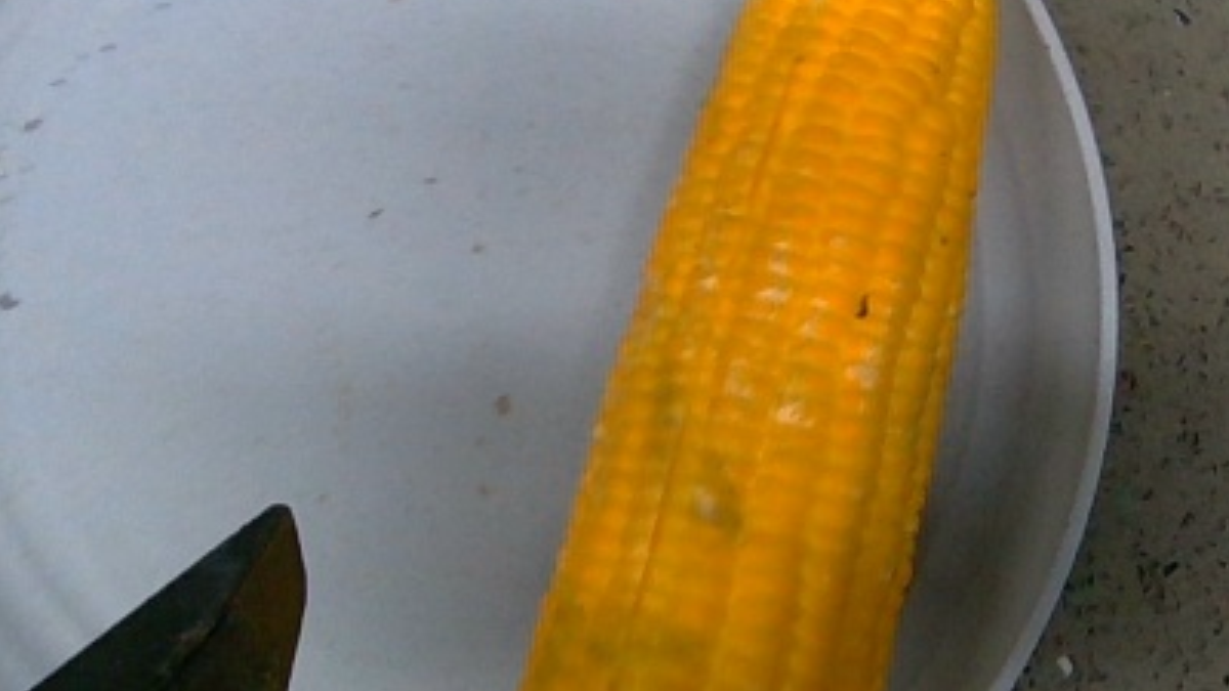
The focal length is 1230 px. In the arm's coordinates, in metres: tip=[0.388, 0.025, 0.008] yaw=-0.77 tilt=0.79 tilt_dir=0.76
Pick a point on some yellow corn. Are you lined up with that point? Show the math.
Yellow corn: at (775, 388)
Going straight down, the gripper lands at: (721, 556)
Error right in the image ≈ 0.007 m
Error up in the image ≈ 0.023 m
Image right, in the arm's axes = (cos(yaw), sin(yaw)) = (cos(-0.77), sin(-0.77)) = (0.718, -0.696)
Image up, in the arm's axes = (-sin(yaw), cos(yaw)) = (0.696, 0.718)
Move = error right * image right + error up * image up = 0.007 * (0.718, -0.696) + 0.023 * (0.696, 0.718) = (0.021, 0.012) m
Goal = tip + move = (0.388, 0.025) + (0.021, 0.012) = (0.409, 0.037) m
Distance to move = sqrt(0.021^2 + 0.012^2) = 0.024 m
Lined up (within 0.02 m)? 0.024 >= 0.02, so no
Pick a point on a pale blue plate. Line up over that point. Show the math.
Pale blue plate: at (164, 219)
Going straight down, the gripper lands at: (721, 556)
Error right in the image ≈ -0.094 m
Error up in the image ≈ 0.057 m
Image right, in the arm's axes = (cos(yaw), sin(yaw)) = (cos(-0.77), sin(-0.77)) = (0.718, -0.696)
Image up, in the arm's axes = (-sin(yaw), cos(yaw)) = (0.696, 0.718)
Move = error right * image right + error up * image up = -0.094 * (0.718, -0.696) + 0.057 * (0.696, 0.718) = (-0.028, 0.106) m
Goal = tip + move = (0.388, 0.025) + (-0.028, 0.106) = (0.360, 0.131) m
Distance to move = sqrt((-0.028)^2 + 0.106^2) = 0.110 m
Lined up already (within 0.02 m)? 0.110 >= 0.02, so no
